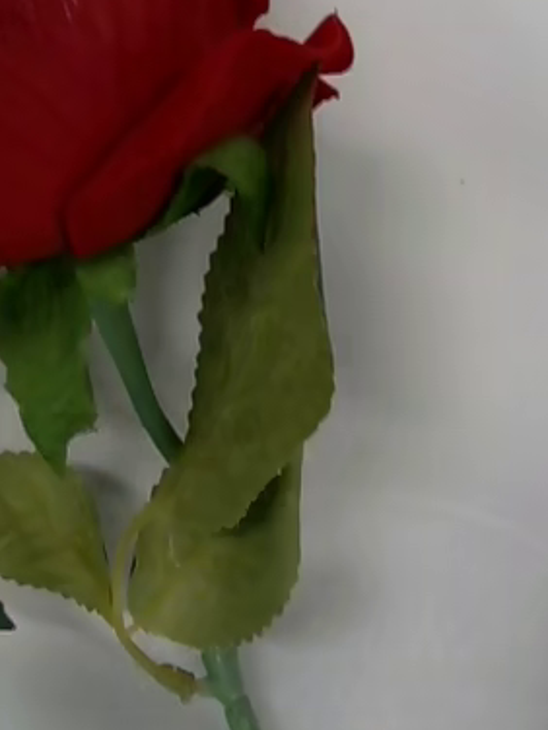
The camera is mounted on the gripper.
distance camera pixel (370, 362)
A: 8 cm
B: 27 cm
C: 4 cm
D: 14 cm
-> D
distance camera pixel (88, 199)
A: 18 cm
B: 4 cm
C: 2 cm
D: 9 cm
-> D
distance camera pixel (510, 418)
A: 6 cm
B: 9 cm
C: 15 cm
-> C
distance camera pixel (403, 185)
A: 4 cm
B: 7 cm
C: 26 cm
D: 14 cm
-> D
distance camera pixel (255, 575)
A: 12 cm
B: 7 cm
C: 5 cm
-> A
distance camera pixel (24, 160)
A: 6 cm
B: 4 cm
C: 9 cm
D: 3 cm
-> C
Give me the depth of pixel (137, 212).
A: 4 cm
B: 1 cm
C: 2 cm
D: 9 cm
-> D
